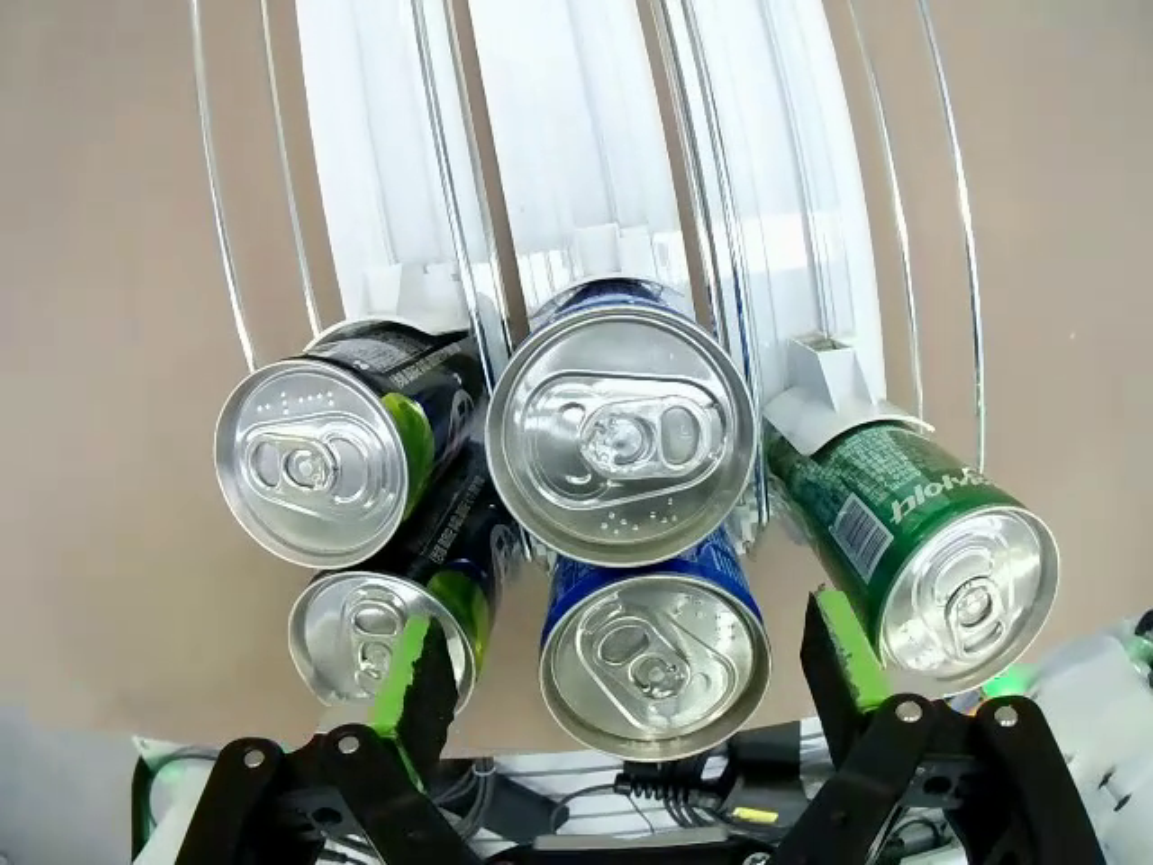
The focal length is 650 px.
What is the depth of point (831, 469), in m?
0.184
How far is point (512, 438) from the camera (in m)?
0.122
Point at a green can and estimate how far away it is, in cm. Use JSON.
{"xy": [943, 559], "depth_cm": 12.5}
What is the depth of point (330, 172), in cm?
23.5
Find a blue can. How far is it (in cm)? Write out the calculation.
Pixel: (654, 649)
Edge pixels: (540, 671), (764, 633)
Span in pixels = sqrt((764 - 540)**2 + (671 - 633)**2) = 227 px
Actual span ~ 5.0 cm
Depth = focal length * actual span / span in pixels = 650 * 5.0 / 227 = 14.3 cm
